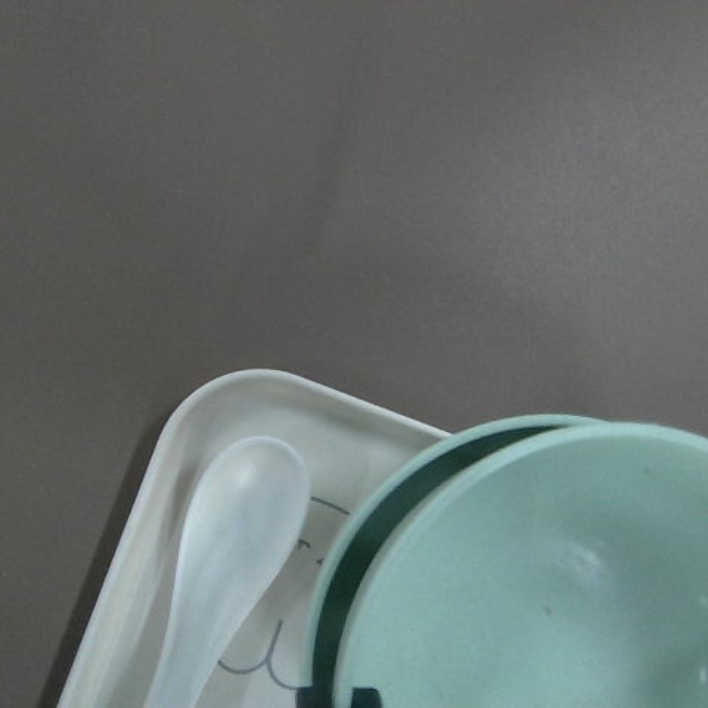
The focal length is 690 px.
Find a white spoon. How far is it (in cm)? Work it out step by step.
Pixel: (248, 508)
Endpoints: (177, 560), (263, 592)
Size in the image = √((263 - 177)² + (592 - 560)²) = 92 px
Real size ≈ 2.9 cm
Distance from the camera = focal length · real size / size in the image = 690 · 2.9 / 92 = 21.8 cm
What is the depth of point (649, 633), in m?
0.190
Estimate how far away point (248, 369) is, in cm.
23.7
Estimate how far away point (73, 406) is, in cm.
22.9
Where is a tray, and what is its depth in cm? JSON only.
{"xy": [353, 443], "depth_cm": 23.5}
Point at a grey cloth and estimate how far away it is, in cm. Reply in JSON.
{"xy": [463, 213], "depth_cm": 24.9}
